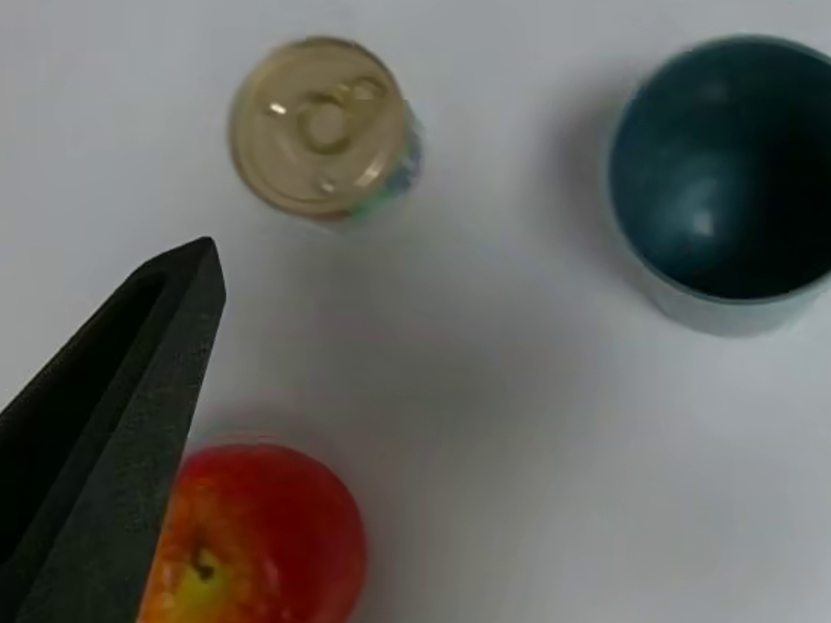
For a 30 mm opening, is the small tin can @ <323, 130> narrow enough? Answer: No
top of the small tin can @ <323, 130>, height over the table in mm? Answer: 39
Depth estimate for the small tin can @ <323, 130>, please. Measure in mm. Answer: 348
